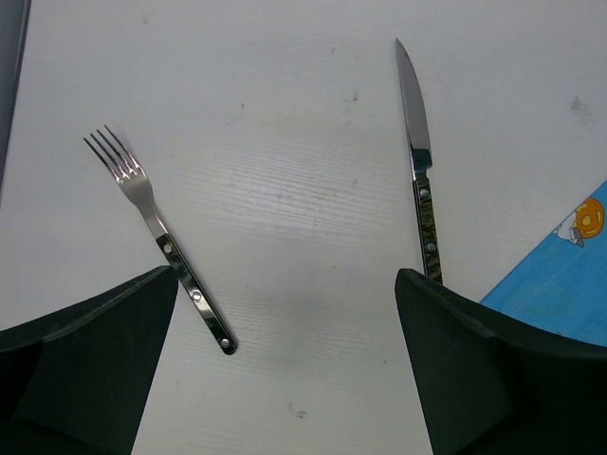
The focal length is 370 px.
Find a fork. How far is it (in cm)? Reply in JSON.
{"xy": [117, 158], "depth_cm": 31.5}
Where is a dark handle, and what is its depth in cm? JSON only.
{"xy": [422, 191], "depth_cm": 30.7}
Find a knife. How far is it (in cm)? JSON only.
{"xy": [415, 122], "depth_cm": 31.2}
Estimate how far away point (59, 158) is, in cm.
31.7
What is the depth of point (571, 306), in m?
0.313
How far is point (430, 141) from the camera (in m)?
0.313
